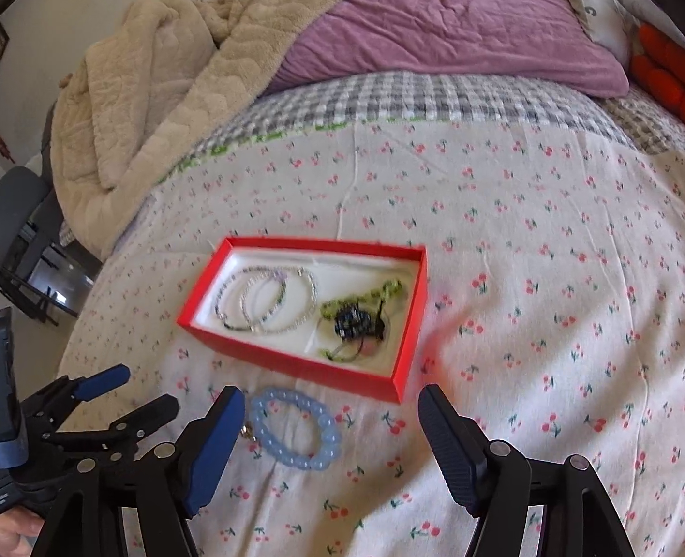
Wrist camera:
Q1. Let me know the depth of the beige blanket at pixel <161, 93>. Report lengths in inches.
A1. It's 22.3 inches away.

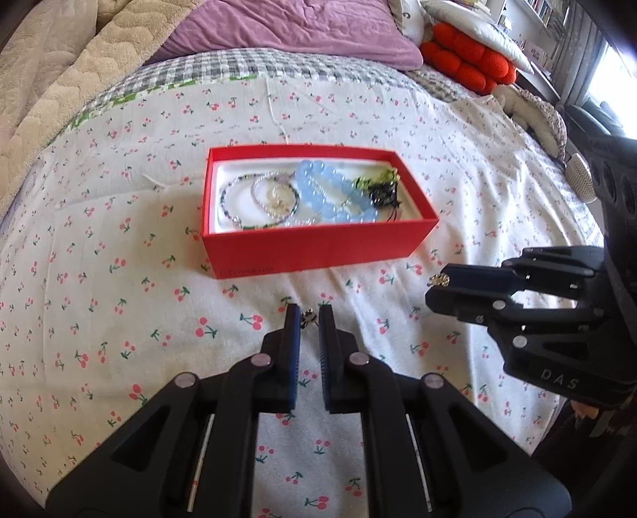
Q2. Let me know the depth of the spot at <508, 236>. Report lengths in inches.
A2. It's 10.4 inches away.

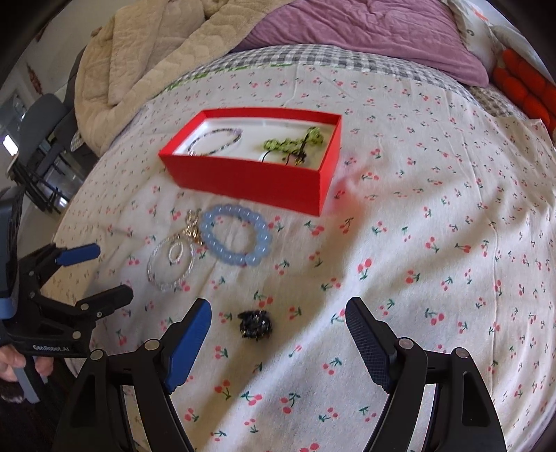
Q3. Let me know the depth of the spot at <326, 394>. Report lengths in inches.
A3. It's 4.7 inches away.

